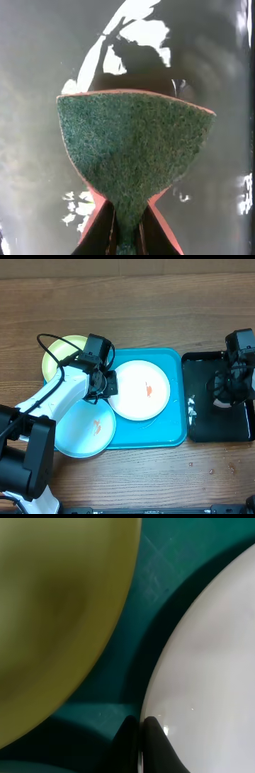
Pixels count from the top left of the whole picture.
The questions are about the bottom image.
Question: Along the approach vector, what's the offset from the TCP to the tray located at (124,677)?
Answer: ~17 millimetres

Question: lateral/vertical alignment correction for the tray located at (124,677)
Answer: left: 6 millimetres / up: 13 millimetres

